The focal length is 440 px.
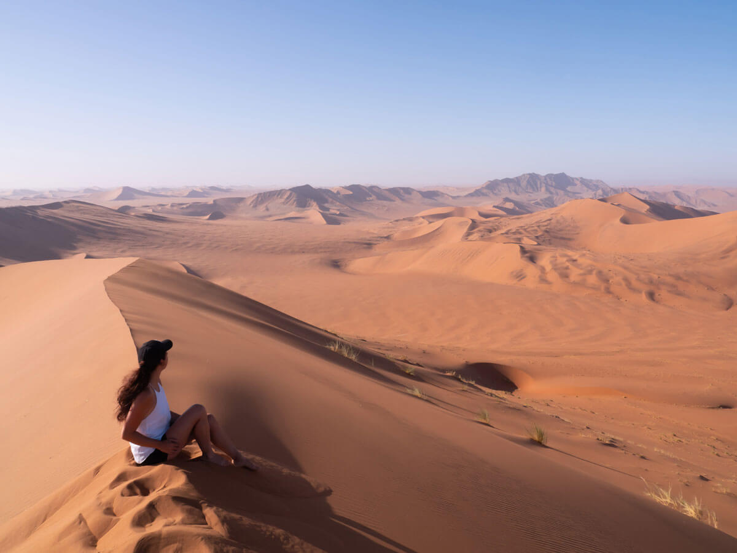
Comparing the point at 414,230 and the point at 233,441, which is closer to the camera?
the point at 233,441

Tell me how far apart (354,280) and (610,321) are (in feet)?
38.2

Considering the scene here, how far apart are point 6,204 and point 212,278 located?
67977 millimetres

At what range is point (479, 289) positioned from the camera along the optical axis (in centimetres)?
1809

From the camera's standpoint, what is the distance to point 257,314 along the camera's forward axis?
29.5 ft

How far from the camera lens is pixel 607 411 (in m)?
8.38

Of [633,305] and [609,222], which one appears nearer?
[633,305]

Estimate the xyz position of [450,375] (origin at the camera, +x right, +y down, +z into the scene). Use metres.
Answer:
(1.74, 2.10, 9.30)

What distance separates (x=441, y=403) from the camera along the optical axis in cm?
622

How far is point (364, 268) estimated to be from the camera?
90.2 ft

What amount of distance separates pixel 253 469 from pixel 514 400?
6.80 metres

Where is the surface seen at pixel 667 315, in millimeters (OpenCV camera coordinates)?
(9994, 1302, 14602)

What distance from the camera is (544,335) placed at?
13.4m

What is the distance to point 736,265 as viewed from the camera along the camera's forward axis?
18.9 metres

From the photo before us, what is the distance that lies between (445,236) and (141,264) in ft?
93.1

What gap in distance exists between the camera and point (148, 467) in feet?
8.06

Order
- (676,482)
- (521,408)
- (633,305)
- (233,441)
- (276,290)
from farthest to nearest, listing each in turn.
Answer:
1. (276,290)
2. (633,305)
3. (521,408)
4. (676,482)
5. (233,441)

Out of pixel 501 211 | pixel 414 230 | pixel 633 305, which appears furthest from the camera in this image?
pixel 501 211

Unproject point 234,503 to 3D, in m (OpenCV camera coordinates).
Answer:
(-0.70, 1.19, 2.29)

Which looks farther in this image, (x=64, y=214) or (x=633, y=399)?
(x=64, y=214)

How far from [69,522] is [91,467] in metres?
0.64

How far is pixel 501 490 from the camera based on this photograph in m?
3.29

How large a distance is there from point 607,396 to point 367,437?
25.0 feet
